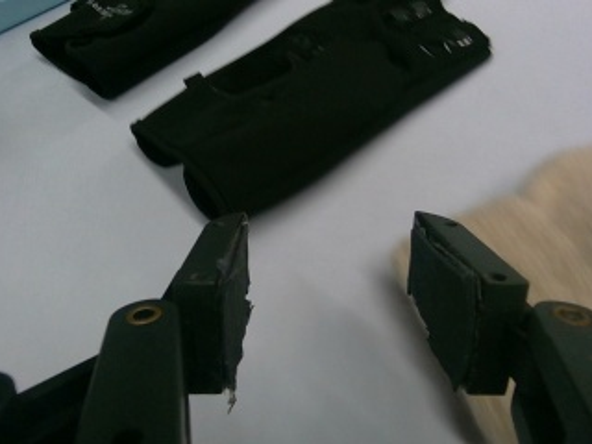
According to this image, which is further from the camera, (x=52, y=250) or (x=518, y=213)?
(x=52, y=250)

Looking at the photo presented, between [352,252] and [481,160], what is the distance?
0.079 m

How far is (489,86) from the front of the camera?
213 millimetres

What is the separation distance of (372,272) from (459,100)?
0.112 m

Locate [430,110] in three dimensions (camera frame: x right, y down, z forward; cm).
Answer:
(6.9, -5.8, 20.6)

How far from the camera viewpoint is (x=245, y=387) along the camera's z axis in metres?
0.139

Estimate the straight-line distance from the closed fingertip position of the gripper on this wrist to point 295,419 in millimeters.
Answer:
63

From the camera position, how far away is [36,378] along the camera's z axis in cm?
14.7

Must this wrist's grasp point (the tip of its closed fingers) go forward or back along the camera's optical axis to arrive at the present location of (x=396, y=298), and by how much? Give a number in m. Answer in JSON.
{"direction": "forward", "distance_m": 0.040}

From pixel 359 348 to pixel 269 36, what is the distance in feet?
0.643

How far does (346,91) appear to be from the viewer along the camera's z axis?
19.4 cm

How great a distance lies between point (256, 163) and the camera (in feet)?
0.559

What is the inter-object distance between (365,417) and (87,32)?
9.71 inches

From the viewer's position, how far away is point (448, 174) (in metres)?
0.183

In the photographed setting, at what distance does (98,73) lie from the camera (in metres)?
0.210

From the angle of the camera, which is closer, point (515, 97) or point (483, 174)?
point (483, 174)

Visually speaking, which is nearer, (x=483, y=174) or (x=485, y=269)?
(x=485, y=269)

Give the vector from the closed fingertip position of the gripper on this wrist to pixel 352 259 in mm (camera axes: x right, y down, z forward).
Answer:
(14, 9, 50)

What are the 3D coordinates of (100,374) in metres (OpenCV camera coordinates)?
(-0.027, 0.021, 0.056)

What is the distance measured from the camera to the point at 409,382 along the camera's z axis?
0.447ft

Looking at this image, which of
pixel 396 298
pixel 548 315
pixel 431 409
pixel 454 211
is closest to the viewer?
pixel 548 315

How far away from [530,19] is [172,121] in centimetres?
22.0

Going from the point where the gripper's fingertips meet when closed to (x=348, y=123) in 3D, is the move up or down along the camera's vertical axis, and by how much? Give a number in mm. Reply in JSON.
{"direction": "up", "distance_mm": 52}

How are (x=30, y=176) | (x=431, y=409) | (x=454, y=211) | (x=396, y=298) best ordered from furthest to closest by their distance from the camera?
(x=30, y=176) > (x=454, y=211) > (x=396, y=298) > (x=431, y=409)

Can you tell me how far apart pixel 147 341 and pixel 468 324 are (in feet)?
0.184

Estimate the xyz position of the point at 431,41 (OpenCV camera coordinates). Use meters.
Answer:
(0.074, -0.098, 0.217)

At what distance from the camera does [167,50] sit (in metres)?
0.233
